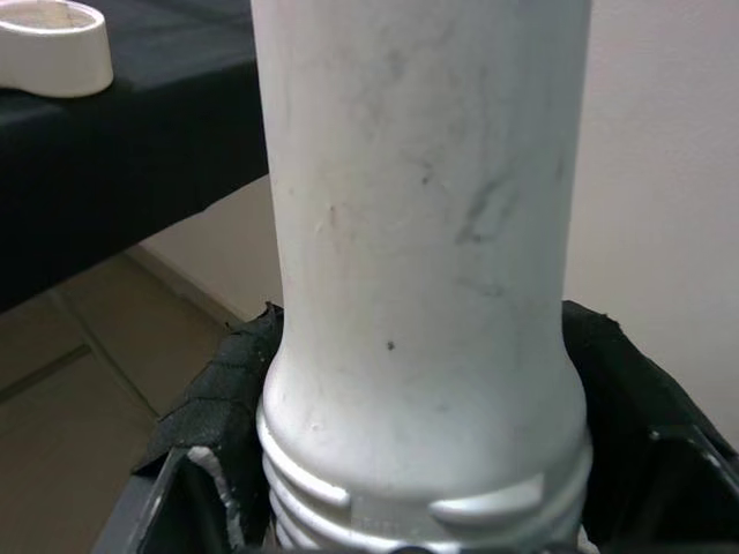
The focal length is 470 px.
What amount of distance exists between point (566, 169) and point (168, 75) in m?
0.329

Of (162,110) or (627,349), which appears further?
(162,110)

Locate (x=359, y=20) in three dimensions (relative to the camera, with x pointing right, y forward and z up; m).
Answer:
(-0.001, 0.050, 0.028)

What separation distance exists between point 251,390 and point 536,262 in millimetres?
45

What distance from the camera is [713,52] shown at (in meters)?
0.371

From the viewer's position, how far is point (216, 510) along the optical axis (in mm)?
63

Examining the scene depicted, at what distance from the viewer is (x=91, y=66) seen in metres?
0.266

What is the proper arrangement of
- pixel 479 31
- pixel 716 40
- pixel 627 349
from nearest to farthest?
pixel 479 31 → pixel 627 349 → pixel 716 40

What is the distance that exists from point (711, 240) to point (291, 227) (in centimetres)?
50.8

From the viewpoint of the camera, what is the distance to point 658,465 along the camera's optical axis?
0.201 ft

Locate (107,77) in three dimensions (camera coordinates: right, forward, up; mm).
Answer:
(-160, 281, 122)

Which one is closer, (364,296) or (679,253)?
(364,296)

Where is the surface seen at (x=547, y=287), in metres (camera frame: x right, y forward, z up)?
(0.023, 0.062, -0.001)

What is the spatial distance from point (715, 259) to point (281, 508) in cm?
51.5

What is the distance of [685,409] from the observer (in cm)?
6.3

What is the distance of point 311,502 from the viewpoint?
0.061m

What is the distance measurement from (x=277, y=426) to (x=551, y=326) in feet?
0.131

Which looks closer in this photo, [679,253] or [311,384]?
[311,384]

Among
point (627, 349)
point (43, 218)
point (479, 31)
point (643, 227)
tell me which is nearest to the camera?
point (479, 31)

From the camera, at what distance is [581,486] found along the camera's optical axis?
0.213 ft

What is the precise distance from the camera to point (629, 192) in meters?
0.459

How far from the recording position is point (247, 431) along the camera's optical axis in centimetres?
6.7

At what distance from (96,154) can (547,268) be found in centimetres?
29.5
